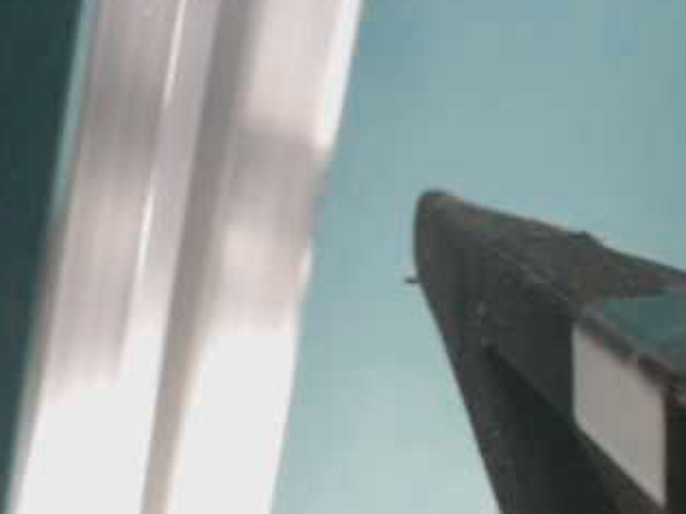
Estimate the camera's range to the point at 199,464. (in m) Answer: Approx. 0.166 m
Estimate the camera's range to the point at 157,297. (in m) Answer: Approx. 0.162 m
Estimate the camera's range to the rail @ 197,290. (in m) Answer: Approx. 0.161 m
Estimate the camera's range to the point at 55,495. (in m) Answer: Approx. 0.163 m
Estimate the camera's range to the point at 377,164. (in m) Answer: Approx. 0.216 m
